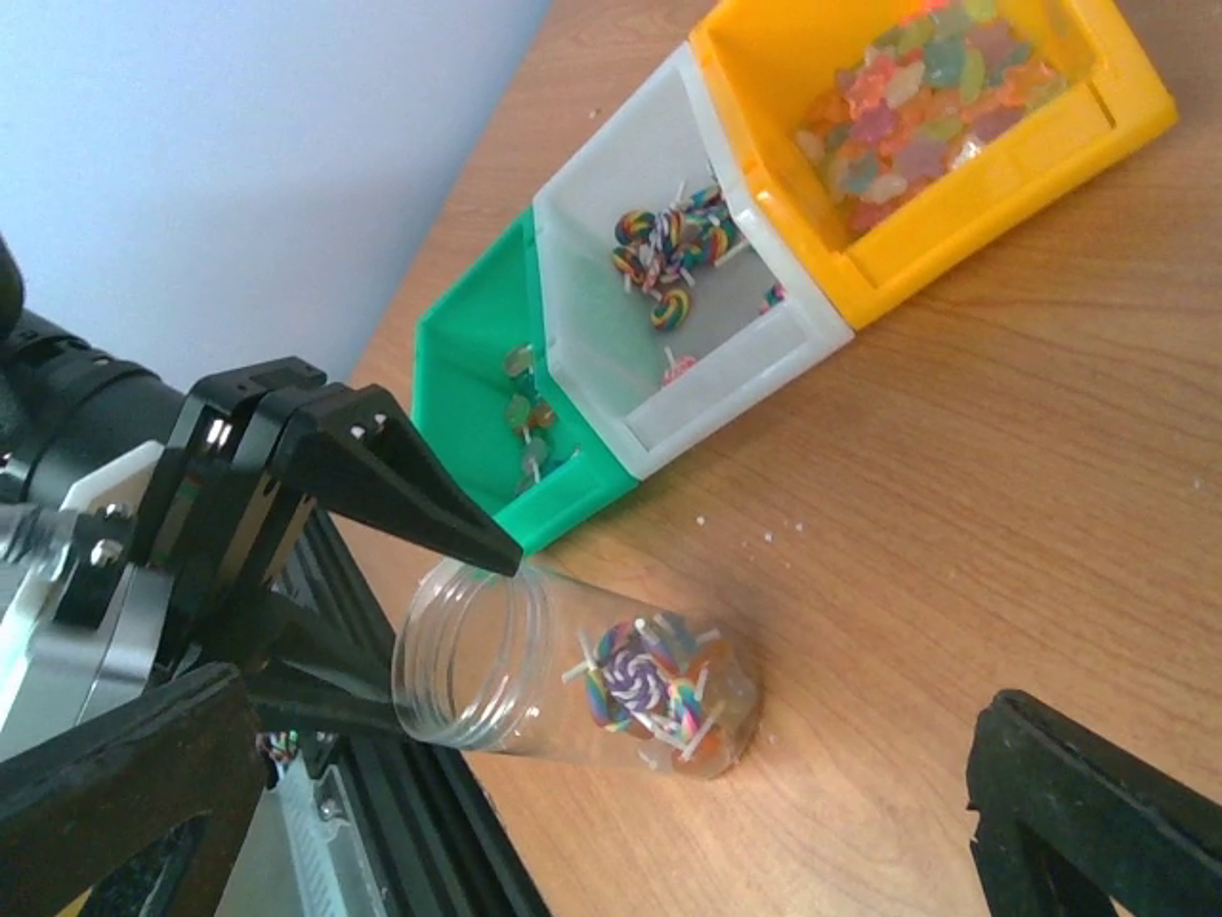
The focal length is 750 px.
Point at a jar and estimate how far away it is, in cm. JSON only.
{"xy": [541, 663], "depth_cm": 23.1}
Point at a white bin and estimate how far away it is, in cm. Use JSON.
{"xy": [663, 142], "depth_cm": 40.2}
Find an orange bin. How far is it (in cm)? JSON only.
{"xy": [770, 56], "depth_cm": 36.7}
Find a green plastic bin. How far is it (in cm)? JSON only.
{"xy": [489, 314], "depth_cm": 48.2}
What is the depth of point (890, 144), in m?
0.33
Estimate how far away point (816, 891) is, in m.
0.26
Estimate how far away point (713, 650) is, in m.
0.29
